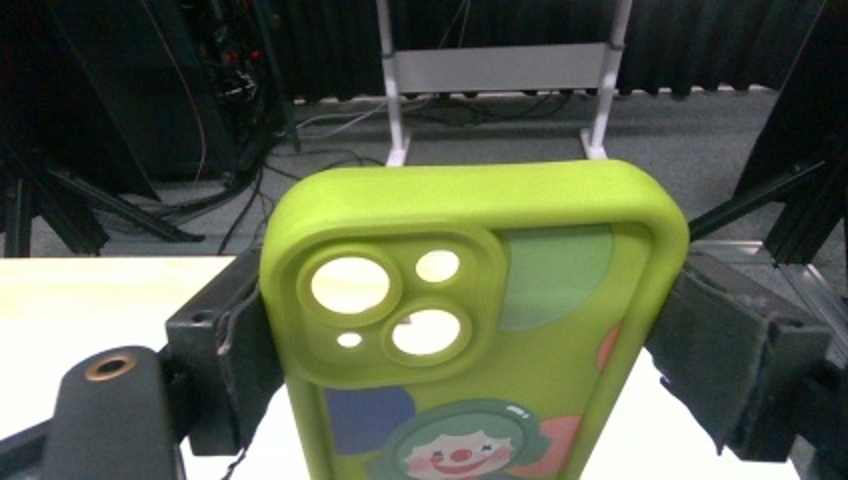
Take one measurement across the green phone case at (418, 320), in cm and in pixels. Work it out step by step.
Real span ≈ 7.0 cm
Edges: (271, 320), (655, 320)
Span in pixels = 655 - 271 = 384 px
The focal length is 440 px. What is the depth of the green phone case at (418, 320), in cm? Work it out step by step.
Depth = focal length · real span / span in pixels = 440 · 7.0 / 384 = 8.0 cm
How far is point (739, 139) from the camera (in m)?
1.683
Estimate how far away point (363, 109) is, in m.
2.042
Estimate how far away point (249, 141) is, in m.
1.660
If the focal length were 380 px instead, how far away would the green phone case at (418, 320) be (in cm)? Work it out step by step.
Depth = focal length · real span / span in pixels = 380 · 7.0 / 384 = 6.9 cm
